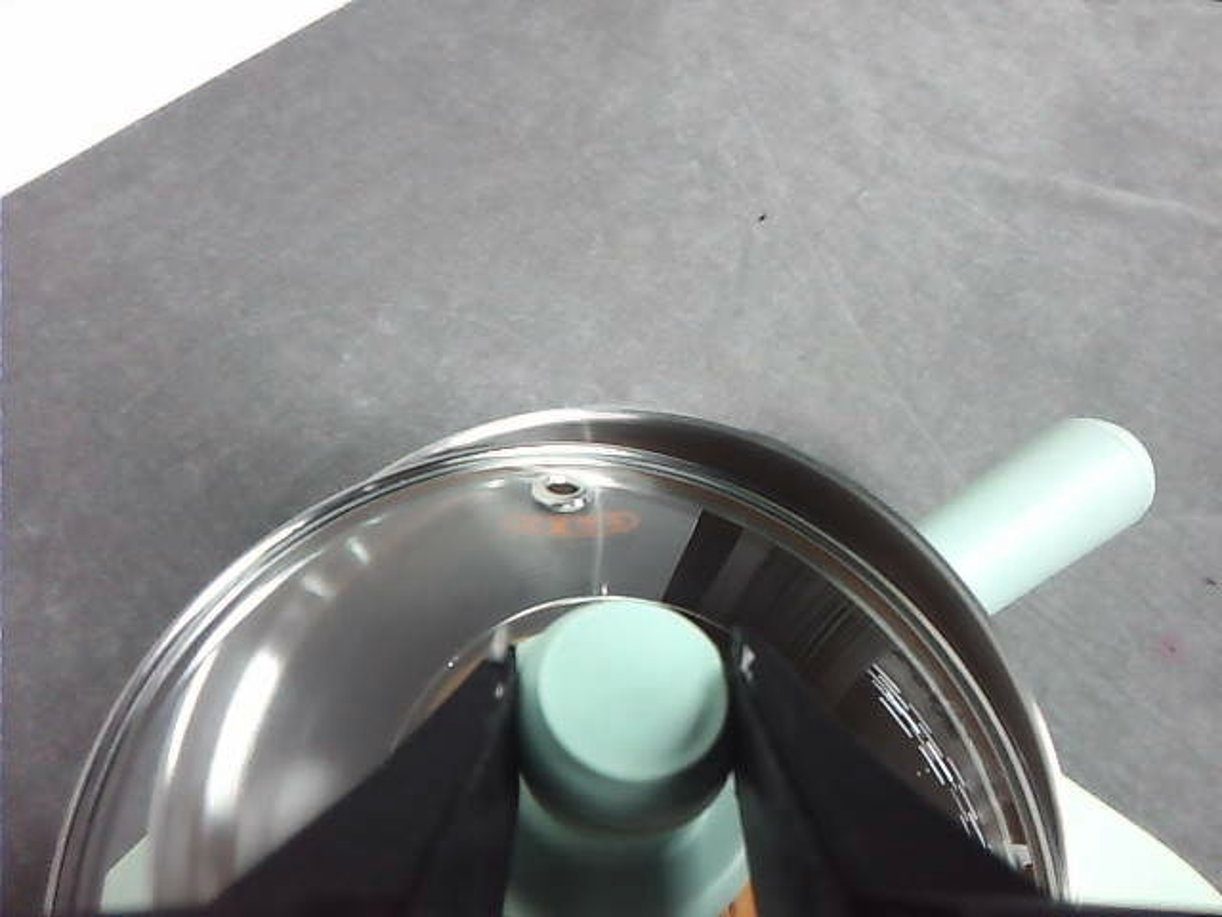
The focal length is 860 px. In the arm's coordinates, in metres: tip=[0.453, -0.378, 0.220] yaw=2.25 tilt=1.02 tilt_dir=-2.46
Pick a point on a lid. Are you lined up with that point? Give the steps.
Lid: pixel (325, 644)
Spot straight below the gripper: (632, 667)
Error right in the picture ≈ -0.058 m
Error up in the picture ≈ 0.021 m
Picture right, in the arm's axes = (cos(yaw), sin(yaw)) = (cos(2.25), sin(2.25)) = (-0.628, 0.778)
Picture up, in the arm's axes = (-sin(yaw), cos(yaw)) = (-0.778, -0.628)
Move = error right · picture right + error up · picture up = -0.058 · (-0.628, 0.778) + 0.021 · (-0.778, -0.628) = (0.020, -0.058) m
New position = tip + move = (0.453, -0.378) + (0.020, -0.058) = (0.473, -0.436) m
Length of the move = √(0.020² + (-0.058)²) = 0.061 m
Lined up (within 0.02 m)? 0.061 ≥ 0.02, so no
